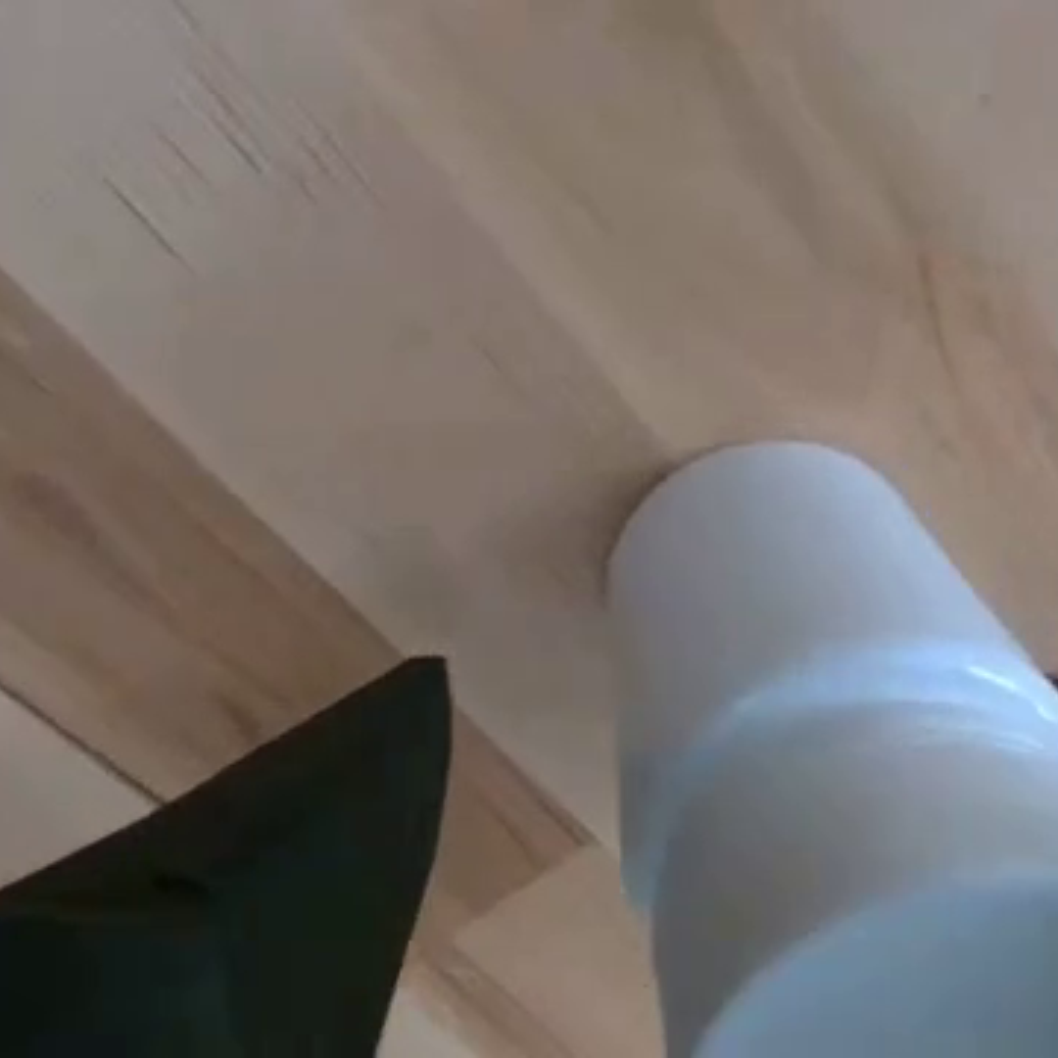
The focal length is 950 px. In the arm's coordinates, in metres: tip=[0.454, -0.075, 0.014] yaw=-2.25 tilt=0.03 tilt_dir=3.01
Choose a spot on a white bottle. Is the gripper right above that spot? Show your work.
White bottle: at (897, 886)
Spot straight below the gripper: (712, 625)
Error right in the picture ≈ 0.004 m
Error up in the picture ≈ 0.019 m (measured parallel to the ground, though from here the point appears below the landing spot)
Picture right, in the arm's axes = (cos(yaw), sin(yaw)) = (cos(-2.25), sin(-2.25)) = (-0.628, -0.778)
Picture up, in the arm's axes = (-sin(yaw), cos(yaw)) = (0.778, -0.628)
Move = error right · picture right + error up · picture up = 0.004 · (-0.628, -0.778) + 0.019 · (0.778, -0.628) = (0.012, -0.015) m
Goal = tip + move = (0.454, -0.075) + (0.012, -0.015) = (0.466, -0.090) m
Distance to move = √(0.012² + (-0.015)²) = 0.019 m
Lined up (within 0.02 m)? 0.019 < 0.02, so yes
